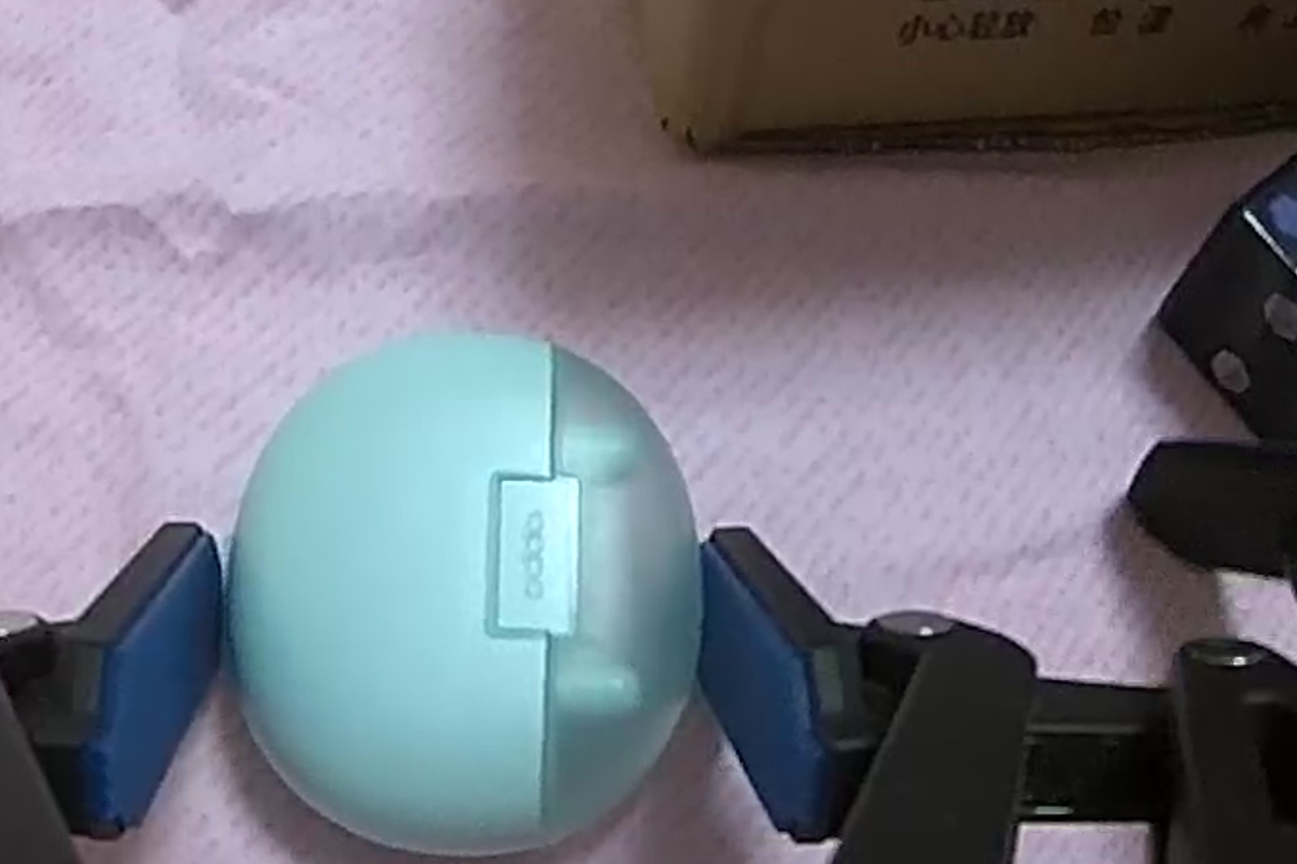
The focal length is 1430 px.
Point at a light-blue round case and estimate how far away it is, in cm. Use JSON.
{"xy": [466, 589], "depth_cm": 13.7}
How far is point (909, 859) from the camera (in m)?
0.071
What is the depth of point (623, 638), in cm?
13.6
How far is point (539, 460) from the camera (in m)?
0.144
